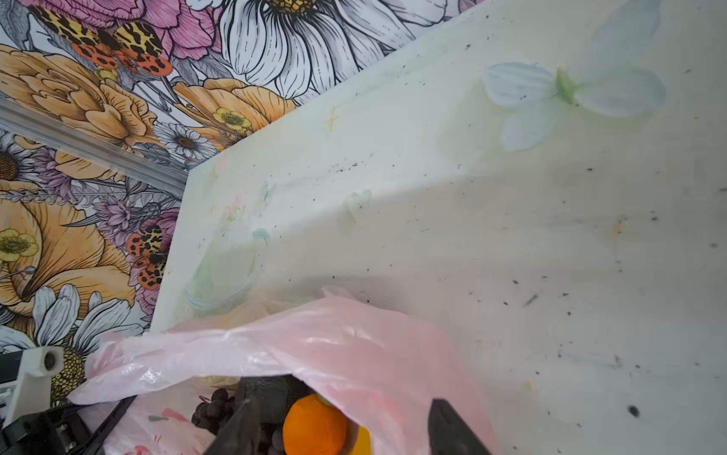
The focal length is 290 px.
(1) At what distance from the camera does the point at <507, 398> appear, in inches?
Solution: Maybe 7.2 in.
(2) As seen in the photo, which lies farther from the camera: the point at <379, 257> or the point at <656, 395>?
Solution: The point at <379, 257> lies farther out.
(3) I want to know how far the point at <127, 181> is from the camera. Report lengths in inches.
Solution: Roughly 26.5 in.
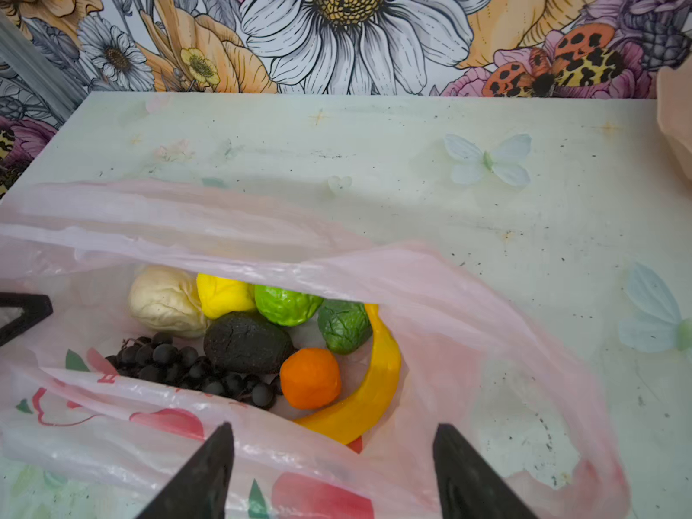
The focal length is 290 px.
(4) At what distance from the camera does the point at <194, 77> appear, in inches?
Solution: Maybe 20.6 in.
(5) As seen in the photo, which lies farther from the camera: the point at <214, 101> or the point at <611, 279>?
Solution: The point at <214, 101> lies farther out.
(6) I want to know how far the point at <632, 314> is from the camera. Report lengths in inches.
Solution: Roughly 10.9 in.
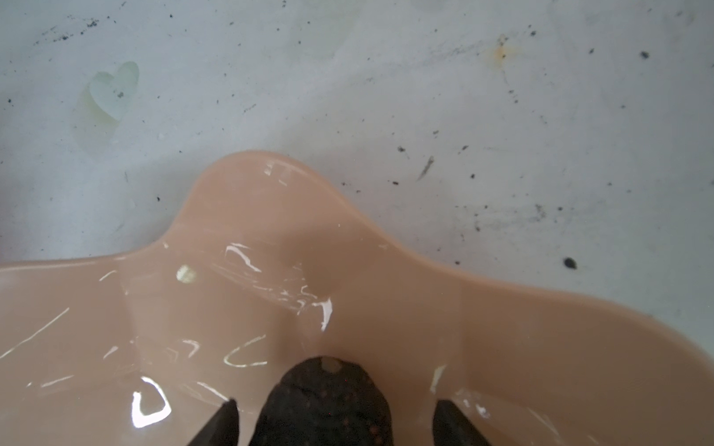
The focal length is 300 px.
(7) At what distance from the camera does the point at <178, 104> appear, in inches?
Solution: Maybe 6.4 in.
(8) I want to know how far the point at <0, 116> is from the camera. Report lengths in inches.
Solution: Roughly 7.0 in.
